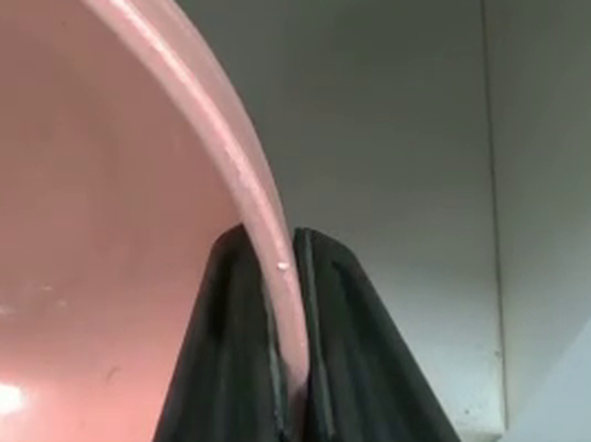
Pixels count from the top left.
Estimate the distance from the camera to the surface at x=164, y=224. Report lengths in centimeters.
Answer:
13.4
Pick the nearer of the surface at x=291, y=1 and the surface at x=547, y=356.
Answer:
surface at x=547, y=356
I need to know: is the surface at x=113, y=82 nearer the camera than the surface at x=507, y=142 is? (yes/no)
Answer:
Yes
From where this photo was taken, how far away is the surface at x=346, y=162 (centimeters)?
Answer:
46.6
